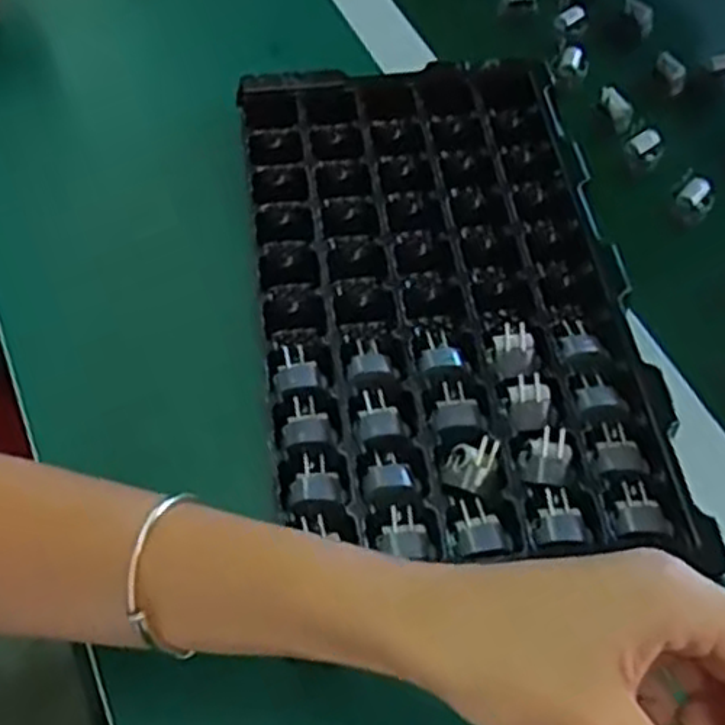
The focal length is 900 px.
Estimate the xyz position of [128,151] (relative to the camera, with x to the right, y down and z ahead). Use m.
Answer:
(-0.178, -0.160, 0.681)

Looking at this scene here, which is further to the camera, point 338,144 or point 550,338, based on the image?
point 338,144

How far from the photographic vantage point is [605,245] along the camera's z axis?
20.05 inches

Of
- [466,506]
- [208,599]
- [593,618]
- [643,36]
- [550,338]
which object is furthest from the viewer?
[643,36]

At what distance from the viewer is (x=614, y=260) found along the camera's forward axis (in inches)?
19.91

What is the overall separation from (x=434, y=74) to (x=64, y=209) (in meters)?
0.307

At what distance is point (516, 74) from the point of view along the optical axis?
1.933 feet

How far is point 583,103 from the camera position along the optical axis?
63.3 centimetres

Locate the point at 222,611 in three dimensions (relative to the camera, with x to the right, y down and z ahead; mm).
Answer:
(-50, 89, 320)

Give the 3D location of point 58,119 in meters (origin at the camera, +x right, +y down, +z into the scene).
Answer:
(-0.224, -0.179, 0.659)

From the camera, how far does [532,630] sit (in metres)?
0.281

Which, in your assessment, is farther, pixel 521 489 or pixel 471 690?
pixel 521 489

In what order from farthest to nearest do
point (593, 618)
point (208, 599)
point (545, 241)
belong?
1. point (545, 241)
2. point (208, 599)
3. point (593, 618)

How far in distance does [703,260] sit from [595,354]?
12.3cm

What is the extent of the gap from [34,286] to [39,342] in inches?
2.12

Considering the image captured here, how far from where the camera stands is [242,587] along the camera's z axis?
31.4 centimetres

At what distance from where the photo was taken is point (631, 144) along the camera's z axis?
0.597 meters

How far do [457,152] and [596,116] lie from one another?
0.350 ft

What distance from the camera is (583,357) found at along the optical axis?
47.6cm

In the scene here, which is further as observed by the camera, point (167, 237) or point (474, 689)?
point (167, 237)

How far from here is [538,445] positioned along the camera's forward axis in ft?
1.464

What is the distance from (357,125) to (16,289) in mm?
334

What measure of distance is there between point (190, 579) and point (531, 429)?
200mm
